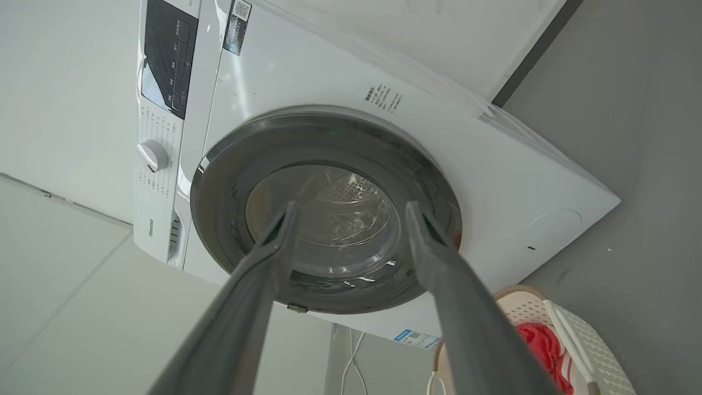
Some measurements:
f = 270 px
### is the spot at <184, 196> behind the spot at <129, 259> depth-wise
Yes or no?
No.

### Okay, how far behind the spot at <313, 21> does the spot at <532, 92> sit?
425mm.

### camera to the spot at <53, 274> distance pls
1013mm.

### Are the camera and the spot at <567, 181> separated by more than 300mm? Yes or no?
Yes.

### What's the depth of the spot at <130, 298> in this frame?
1078mm.

